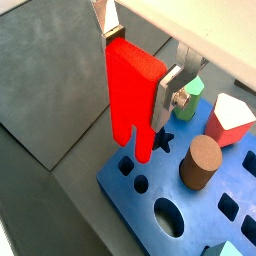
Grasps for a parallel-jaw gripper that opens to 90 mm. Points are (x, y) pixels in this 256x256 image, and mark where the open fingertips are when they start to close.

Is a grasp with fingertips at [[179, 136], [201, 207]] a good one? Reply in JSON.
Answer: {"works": true}

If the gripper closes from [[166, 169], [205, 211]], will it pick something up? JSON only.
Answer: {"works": false, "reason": "slips"}

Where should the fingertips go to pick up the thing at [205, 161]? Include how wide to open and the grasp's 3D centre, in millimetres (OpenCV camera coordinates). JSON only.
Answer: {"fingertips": [[179, 149], [218, 185]], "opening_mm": 62, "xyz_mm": [106, 40, 226]}

